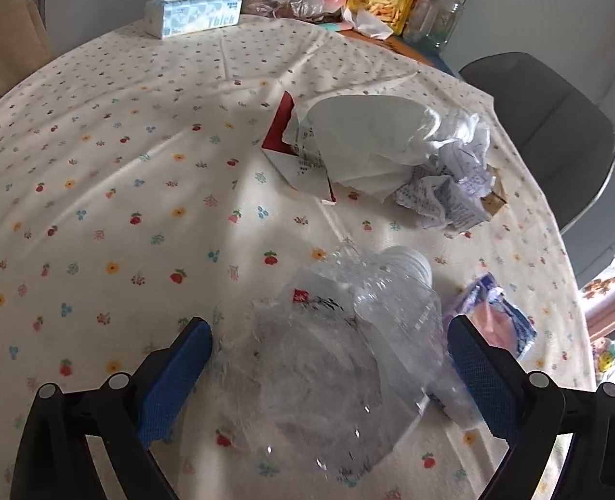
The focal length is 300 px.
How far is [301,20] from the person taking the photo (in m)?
0.459

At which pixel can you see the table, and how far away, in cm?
(87,179), 14.9 cm

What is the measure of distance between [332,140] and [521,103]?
0.695 metres

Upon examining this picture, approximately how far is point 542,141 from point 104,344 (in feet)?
2.715

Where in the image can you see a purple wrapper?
(504, 309)

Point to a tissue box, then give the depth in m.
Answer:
(193, 15), 0.307 m

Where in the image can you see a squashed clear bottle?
(402,301)

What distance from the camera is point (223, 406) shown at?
0.102 meters

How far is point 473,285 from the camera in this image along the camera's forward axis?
5.58 inches

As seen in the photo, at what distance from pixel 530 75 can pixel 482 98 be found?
0.942 ft

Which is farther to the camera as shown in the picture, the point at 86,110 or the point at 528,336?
the point at 86,110

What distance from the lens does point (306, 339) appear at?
10.4 cm

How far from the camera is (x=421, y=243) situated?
17.6cm

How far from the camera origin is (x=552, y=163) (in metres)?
0.491

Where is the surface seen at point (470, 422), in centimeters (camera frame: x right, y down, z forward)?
(7.5, 8.4, 10.8)

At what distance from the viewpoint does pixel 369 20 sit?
1.774 feet

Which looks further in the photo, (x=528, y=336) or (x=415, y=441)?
(x=528, y=336)

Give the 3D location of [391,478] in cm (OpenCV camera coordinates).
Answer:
(3.3, 9.8, 9.5)

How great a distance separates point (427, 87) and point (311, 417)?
0.445 meters

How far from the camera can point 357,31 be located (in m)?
0.523

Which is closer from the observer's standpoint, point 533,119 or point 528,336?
point 528,336
